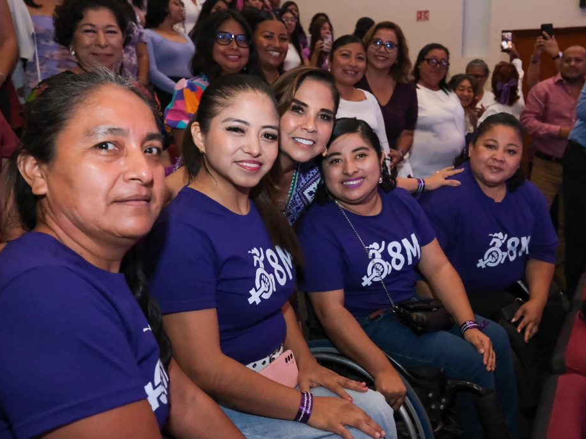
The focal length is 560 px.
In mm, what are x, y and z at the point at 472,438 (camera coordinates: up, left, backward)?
(-783, -641, -1995)

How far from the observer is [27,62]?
267 cm

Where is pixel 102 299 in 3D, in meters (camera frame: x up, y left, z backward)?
(-0.12, 0.30, -0.88)

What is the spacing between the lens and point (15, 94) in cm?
254

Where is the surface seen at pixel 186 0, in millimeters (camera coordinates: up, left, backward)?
(1586, 766, -4091)

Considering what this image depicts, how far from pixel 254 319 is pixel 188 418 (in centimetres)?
37

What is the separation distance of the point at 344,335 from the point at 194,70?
1510mm

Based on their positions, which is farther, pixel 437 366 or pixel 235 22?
pixel 235 22

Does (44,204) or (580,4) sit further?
(580,4)

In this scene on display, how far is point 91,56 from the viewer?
234 cm

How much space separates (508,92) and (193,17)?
2870 mm

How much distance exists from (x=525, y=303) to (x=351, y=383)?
116 cm

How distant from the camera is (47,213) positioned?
0.96 m

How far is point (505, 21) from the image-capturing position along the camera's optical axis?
295 inches

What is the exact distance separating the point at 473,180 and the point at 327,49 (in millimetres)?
2330

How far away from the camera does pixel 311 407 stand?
1.49 m

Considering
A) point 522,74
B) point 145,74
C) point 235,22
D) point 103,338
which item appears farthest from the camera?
point 522,74

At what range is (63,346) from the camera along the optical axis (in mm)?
770

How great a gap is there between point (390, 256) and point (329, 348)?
16.3 inches

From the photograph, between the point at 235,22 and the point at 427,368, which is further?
the point at 235,22

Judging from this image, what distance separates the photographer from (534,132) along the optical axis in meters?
4.40

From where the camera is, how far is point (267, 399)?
4.72 ft

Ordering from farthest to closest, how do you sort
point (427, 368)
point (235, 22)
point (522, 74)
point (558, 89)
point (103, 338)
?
1. point (522, 74)
2. point (558, 89)
3. point (235, 22)
4. point (427, 368)
5. point (103, 338)
